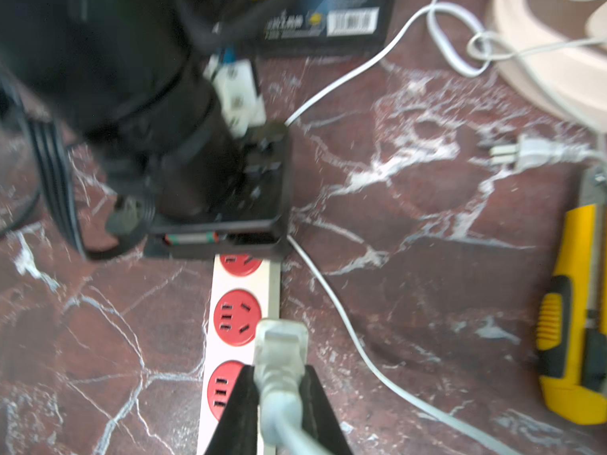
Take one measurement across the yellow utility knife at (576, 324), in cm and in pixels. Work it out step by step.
Actual size ≈ 15.9 cm
Edges: (569, 420), (589, 168)
Apparent size = √((589 − 569)² + (420 − 168)²) = 253 px
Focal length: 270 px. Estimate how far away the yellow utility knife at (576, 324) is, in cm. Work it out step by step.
Depth = focal length × actual size / apparent size = 270 × 15.9 / 253 = 17.0 cm
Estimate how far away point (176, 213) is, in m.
0.13
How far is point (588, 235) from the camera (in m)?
0.18
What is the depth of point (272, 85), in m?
0.29
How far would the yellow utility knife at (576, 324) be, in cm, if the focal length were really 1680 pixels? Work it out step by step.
Depth = focal length × actual size / apparent size = 1680 × 15.9 / 253 = 105.6 cm
